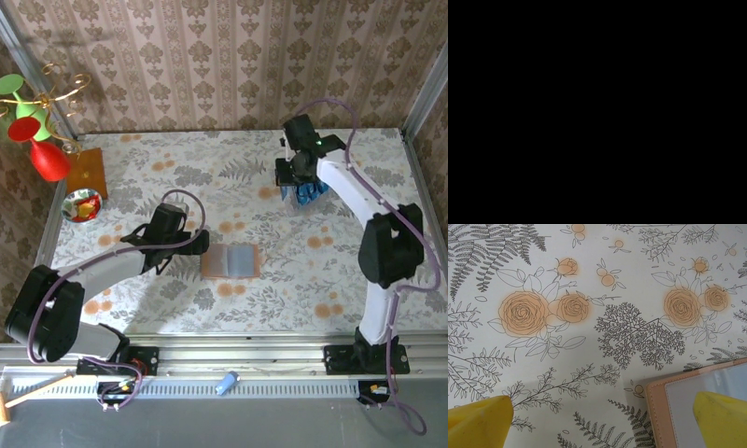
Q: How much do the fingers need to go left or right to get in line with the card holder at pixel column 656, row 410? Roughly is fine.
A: It's 2 inches to the right.
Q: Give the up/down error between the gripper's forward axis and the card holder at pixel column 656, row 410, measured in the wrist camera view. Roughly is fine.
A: Roughly 2 inches down.
